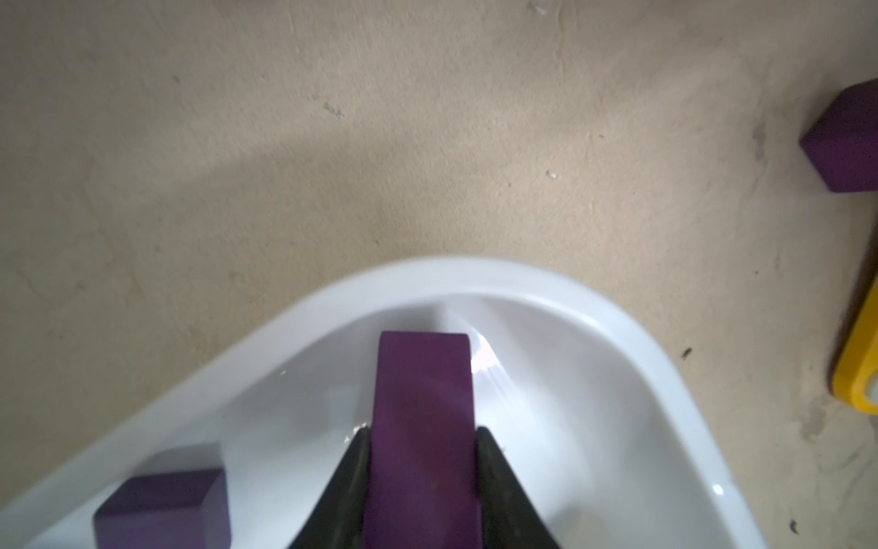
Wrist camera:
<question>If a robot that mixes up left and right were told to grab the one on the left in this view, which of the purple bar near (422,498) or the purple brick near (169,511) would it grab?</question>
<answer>the purple bar</answer>
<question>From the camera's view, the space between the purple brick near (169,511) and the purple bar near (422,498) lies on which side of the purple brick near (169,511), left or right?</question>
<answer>right</answer>
